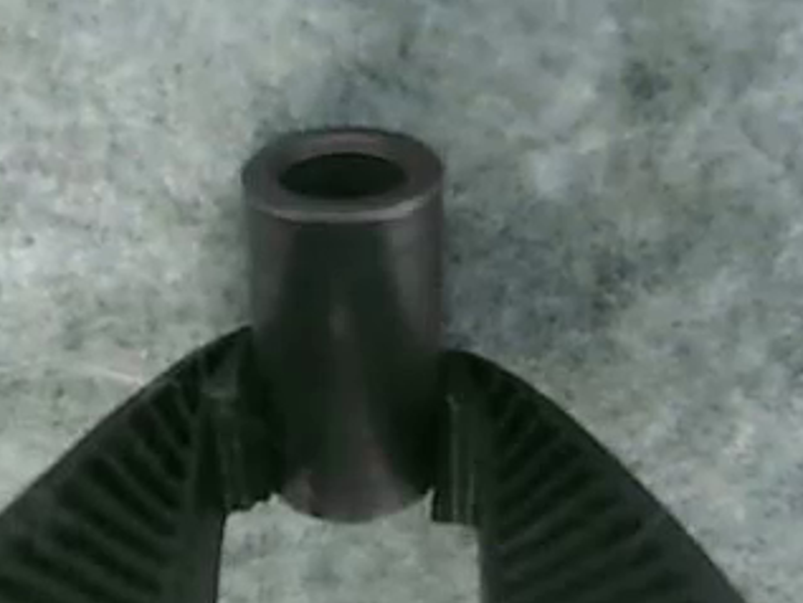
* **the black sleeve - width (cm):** 1.8
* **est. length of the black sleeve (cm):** 3.9
